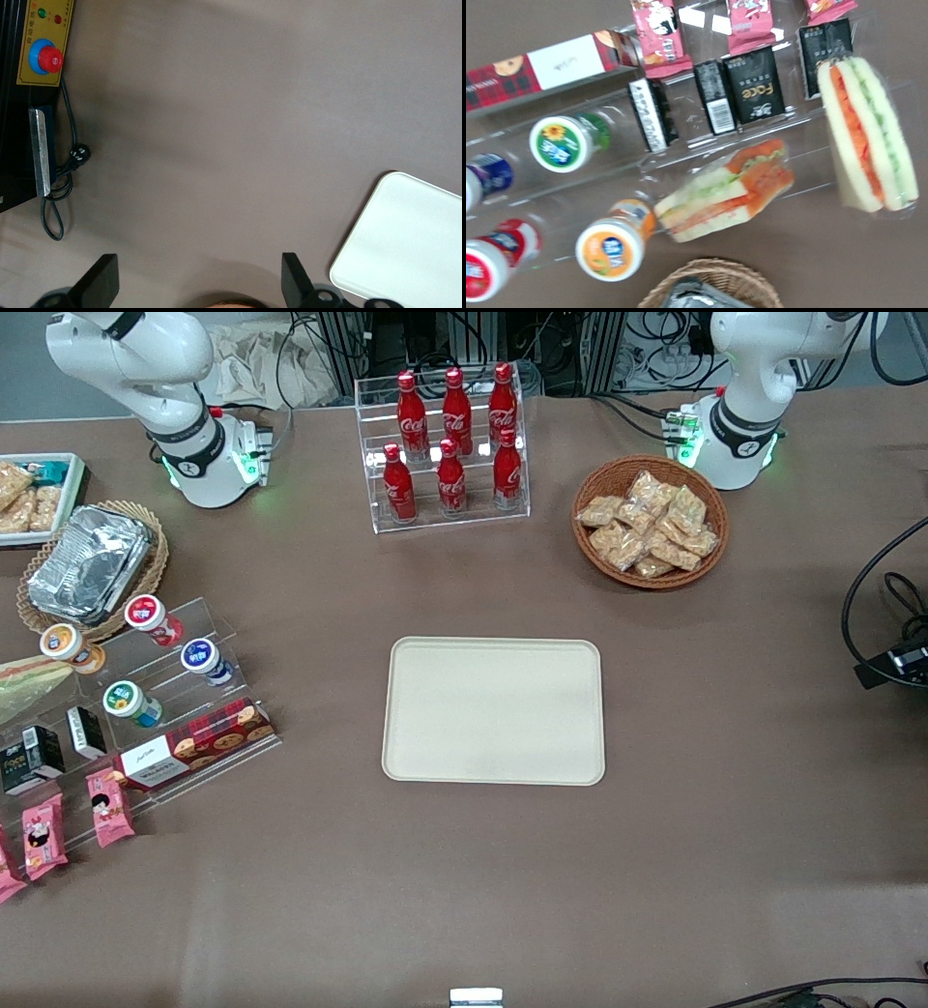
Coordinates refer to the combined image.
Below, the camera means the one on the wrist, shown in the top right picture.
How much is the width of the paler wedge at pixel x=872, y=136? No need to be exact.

53 mm

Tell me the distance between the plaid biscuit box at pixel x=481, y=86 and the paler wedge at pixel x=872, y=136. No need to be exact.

404 mm

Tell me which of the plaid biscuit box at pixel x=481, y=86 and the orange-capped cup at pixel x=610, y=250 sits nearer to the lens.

the orange-capped cup

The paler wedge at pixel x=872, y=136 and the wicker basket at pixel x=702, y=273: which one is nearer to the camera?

the paler wedge

